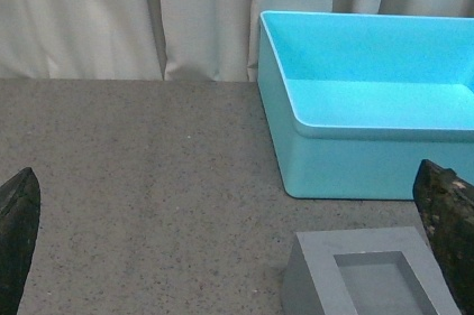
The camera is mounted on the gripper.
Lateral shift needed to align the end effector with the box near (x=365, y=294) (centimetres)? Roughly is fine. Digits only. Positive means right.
+11
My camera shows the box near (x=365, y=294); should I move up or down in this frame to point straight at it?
down
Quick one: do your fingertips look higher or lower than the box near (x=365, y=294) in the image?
higher
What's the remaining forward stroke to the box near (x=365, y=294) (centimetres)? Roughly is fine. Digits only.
11
